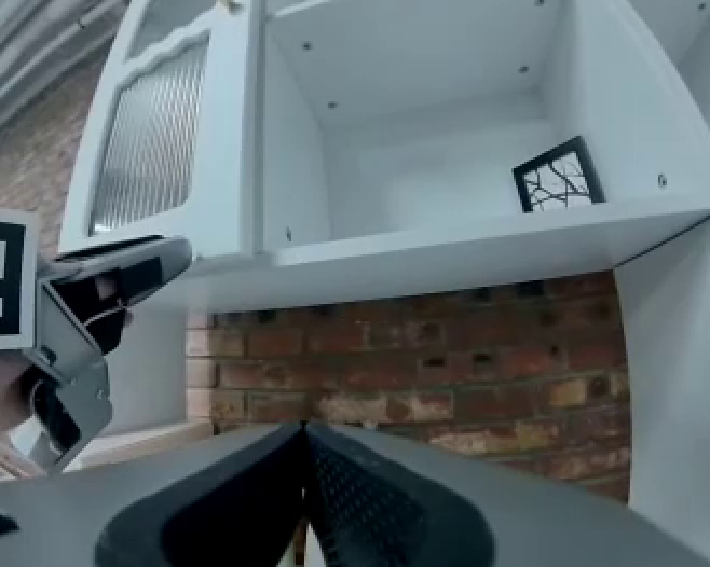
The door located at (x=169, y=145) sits 0.292 metres from the camera.
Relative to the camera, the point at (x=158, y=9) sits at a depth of 0.386 metres.
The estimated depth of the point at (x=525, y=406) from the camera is 0.466 metres.
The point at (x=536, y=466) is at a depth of 0.446 metres.
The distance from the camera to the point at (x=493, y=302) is 0.499 metres.
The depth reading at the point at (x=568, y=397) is 0.454 metres.
